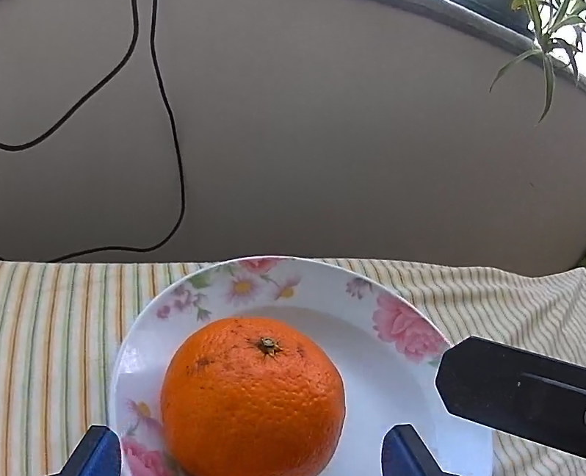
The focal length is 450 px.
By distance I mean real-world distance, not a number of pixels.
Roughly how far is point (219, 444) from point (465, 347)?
0.291 feet

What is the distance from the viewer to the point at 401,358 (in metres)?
0.233

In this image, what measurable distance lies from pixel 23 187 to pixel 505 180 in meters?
0.588

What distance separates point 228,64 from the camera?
0.386m

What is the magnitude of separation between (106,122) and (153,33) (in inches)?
3.77

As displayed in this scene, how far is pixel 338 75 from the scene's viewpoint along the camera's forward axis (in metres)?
0.423

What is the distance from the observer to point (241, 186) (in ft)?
1.562

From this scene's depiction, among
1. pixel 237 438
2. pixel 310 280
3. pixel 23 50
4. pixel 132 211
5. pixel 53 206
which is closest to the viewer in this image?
pixel 237 438

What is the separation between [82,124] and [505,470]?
0.425 m

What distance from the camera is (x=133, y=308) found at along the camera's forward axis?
23.3 centimetres

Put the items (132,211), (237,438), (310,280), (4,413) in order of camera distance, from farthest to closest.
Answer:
(132,211) → (310,280) → (4,413) → (237,438)

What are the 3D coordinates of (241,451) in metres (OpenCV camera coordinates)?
(-0.017, 0.071, 0.138)

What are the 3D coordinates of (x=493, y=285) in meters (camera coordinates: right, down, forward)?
(0.165, 0.033, 0.343)

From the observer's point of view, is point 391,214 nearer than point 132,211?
No

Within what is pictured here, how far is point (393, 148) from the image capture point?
1.628ft

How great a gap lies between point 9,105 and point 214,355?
32.9 centimetres

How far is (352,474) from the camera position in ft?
0.614

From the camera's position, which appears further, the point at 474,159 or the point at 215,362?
the point at 474,159

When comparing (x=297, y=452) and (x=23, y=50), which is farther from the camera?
(x=23, y=50)

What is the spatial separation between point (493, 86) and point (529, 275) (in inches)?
16.27

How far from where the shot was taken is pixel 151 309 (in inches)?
7.73

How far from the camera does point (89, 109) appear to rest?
1.208 ft

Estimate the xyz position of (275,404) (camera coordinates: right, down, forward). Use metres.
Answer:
(-0.006, 0.055, 0.144)
